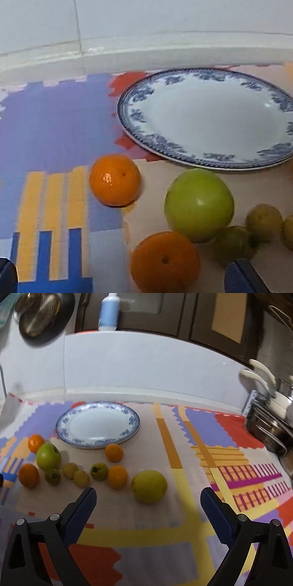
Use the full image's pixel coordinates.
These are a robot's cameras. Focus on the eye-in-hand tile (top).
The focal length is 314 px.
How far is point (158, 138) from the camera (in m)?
0.296
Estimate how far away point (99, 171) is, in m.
0.231
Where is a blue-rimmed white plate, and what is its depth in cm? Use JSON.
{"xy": [213, 119], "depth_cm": 32.8}
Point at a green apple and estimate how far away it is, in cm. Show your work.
Pixel: (199, 204)
Endpoints: (174, 179), (220, 233)
Size in the image = √((220 - 174)² + (233 - 179)²) = 71 px
Real size ≈ 4.6 cm
Distance = focal length · real size / size in the image = 314 · 4.6 / 71 = 20.3 cm
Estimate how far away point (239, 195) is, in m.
0.245
